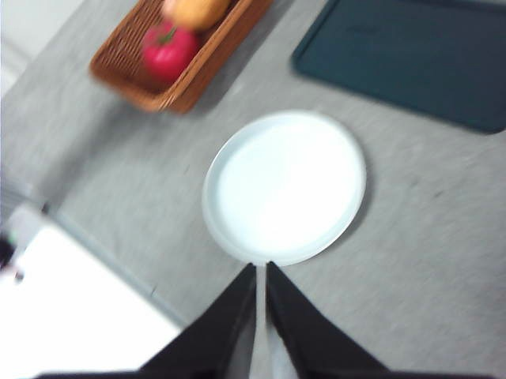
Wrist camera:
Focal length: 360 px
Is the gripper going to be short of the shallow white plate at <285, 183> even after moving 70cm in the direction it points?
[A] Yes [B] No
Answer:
[B]
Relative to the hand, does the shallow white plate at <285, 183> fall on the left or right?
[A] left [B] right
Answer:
[B]
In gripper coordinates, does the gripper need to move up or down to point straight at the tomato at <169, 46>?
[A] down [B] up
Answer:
[B]
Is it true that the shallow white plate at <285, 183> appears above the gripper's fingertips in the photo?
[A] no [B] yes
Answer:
[B]
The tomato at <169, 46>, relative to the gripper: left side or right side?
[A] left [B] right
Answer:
[A]
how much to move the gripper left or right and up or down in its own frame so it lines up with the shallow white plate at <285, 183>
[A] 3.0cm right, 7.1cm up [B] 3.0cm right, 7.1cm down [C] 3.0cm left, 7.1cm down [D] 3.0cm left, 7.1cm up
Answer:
[B]
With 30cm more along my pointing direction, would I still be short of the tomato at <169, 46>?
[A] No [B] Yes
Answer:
[B]
